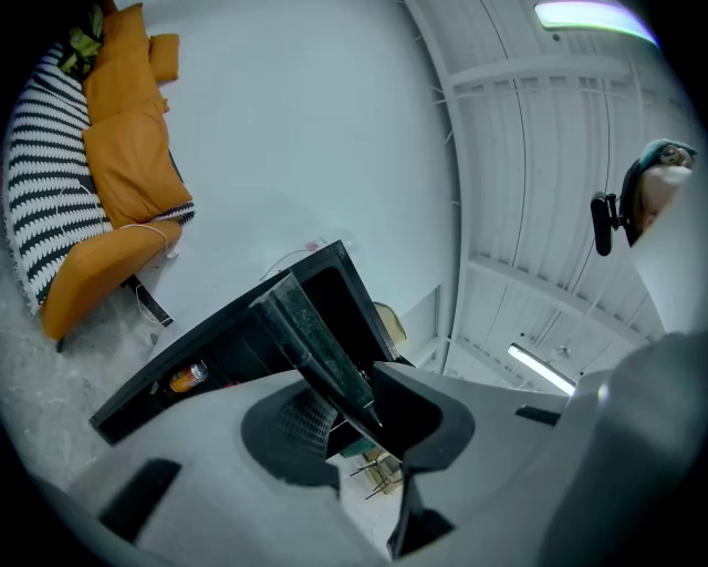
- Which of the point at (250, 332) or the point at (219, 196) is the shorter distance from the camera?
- The point at (250, 332).
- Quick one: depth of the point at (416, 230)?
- 1.415 m.
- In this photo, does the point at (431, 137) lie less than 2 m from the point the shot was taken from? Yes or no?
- Yes.
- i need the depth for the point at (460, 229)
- 1.825 m.
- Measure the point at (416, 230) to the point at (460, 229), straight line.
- 0.896 m.
